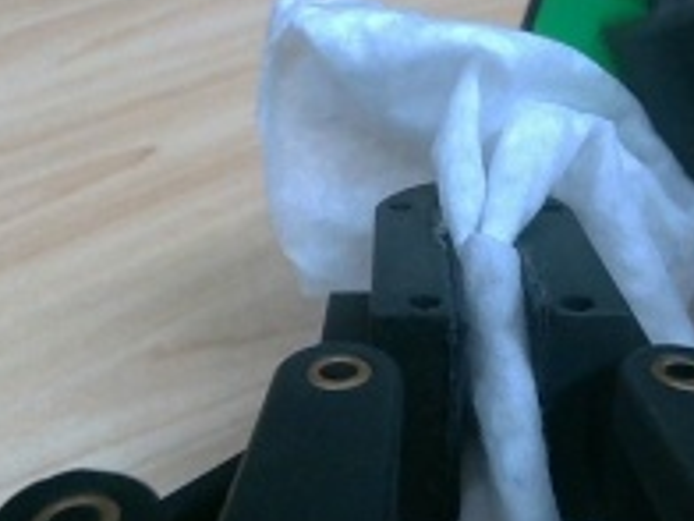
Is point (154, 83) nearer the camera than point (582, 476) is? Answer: nope
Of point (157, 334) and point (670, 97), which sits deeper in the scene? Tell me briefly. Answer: Point (157, 334) is the farther one.
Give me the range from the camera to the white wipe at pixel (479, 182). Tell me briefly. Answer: 8.7 cm, roughly.
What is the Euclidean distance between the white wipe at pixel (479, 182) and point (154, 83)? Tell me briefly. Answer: ~15.2 cm
